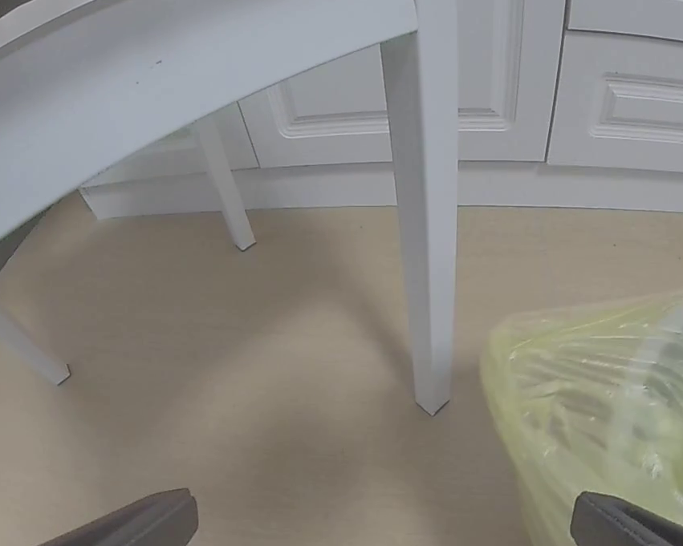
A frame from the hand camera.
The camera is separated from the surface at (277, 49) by 12.0 centimeters.
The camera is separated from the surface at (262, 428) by 41.7 centimeters.
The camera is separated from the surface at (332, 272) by 55.8 centimeters.
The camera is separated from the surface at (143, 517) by 7.4 centimeters.
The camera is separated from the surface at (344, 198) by 63.7 centimeters.
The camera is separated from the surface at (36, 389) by 50.7 centimeters.
